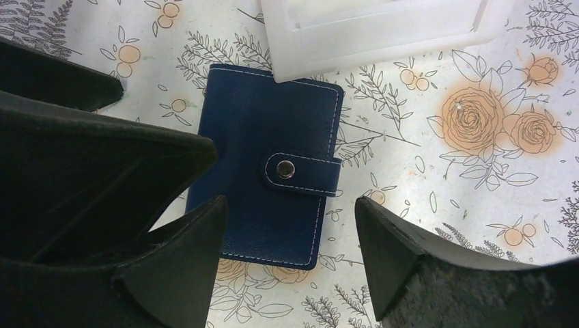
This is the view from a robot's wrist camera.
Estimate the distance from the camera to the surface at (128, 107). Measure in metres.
0.175m.

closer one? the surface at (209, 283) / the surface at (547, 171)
The surface at (209, 283).

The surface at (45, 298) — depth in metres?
0.046m.

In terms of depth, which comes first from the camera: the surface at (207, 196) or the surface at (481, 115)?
The surface at (207, 196).

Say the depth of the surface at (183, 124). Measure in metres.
0.176m.

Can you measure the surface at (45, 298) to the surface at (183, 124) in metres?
0.141m.

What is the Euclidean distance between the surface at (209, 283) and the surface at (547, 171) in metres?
0.209m.

